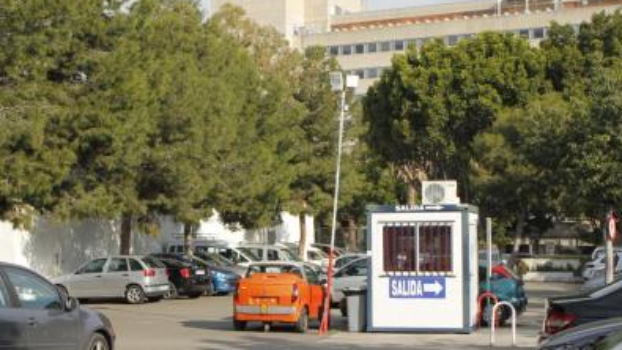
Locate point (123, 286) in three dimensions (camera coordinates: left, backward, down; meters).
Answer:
(5.58, -30.38, 3.31)

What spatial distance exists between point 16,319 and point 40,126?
1409cm

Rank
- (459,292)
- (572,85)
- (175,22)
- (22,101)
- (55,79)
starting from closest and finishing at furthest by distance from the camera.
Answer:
(459,292) → (22,101) → (55,79) → (175,22) → (572,85)

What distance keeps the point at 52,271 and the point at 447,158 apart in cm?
2171

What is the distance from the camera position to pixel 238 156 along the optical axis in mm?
42855

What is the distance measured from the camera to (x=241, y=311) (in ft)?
68.4

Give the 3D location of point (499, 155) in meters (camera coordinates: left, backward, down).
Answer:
(-8.14, -44.48, -0.85)

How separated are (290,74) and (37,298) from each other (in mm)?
45856

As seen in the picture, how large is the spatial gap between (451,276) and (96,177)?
563 inches

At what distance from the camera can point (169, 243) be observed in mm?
48243

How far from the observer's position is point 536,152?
34.5 meters

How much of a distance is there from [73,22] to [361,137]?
110ft

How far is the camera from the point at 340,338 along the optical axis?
19.5m

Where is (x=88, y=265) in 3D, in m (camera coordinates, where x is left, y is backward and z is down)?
(6.79, -31.16, 2.77)

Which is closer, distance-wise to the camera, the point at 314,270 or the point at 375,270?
the point at 375,270

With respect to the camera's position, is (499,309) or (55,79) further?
(55,79)

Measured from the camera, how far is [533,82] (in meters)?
49.7

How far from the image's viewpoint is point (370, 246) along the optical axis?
20.5 m

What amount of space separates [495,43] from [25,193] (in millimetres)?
30249

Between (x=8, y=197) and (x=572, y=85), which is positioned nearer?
(x=8, y=197)

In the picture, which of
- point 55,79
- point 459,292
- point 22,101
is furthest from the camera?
point 55,79

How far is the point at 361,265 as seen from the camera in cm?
2729

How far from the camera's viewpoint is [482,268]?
83.3 feet
